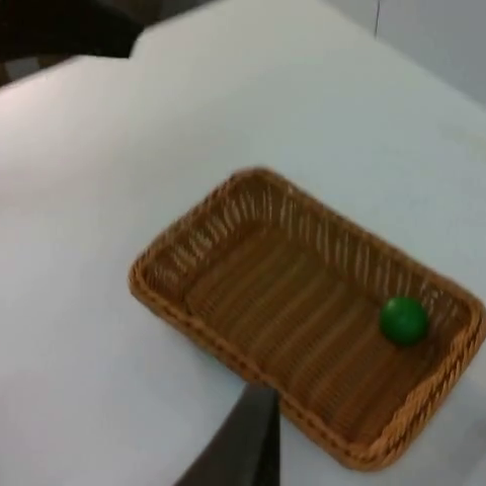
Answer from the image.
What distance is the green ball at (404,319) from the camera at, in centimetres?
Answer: The green ball at (404,319) sits about 55.3cm away.
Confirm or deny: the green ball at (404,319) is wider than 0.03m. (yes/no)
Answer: yes
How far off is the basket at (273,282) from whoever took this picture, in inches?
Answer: 24.6in.
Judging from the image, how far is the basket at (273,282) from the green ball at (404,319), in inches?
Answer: The distance is about 5.7in.
